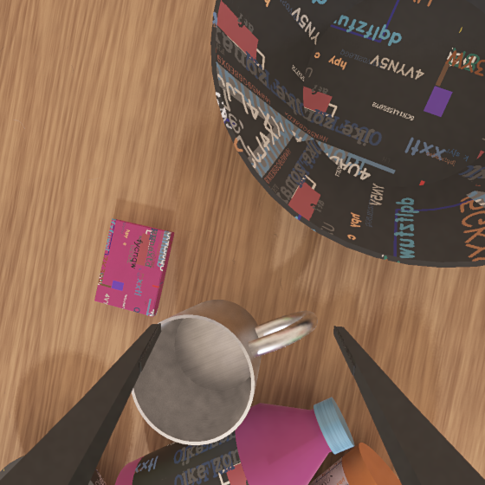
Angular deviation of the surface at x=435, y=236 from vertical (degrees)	35
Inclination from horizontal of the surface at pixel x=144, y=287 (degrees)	0
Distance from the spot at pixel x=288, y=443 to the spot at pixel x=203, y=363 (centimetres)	8.3
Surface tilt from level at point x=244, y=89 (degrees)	55
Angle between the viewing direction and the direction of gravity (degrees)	9
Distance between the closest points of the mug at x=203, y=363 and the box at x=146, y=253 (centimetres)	2.0
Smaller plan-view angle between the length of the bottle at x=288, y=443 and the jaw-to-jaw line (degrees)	28
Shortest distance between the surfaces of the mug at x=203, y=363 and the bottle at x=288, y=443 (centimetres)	0.9
